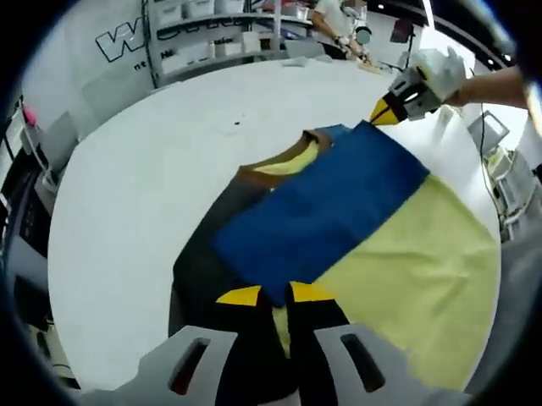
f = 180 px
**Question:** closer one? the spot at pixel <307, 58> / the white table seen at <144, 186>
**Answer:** The white table seen at <144, 186>

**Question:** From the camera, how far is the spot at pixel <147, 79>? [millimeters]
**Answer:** Approx. 1364 mm

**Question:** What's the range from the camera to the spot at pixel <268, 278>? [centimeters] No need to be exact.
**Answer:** Approx. 13 cm

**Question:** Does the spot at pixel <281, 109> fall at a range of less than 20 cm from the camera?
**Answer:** No

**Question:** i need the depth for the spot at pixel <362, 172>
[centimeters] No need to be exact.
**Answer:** Approx. 20 cm

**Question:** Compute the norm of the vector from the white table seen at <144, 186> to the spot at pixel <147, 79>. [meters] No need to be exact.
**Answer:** Approx. 2.31 m

